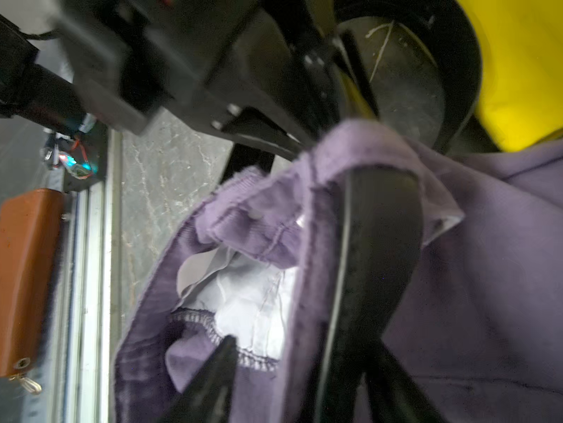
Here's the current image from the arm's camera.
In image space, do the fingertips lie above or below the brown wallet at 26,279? Below
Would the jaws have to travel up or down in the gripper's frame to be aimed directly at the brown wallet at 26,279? Down
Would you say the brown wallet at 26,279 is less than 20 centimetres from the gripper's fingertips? No
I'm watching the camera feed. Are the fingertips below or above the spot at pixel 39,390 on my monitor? Above
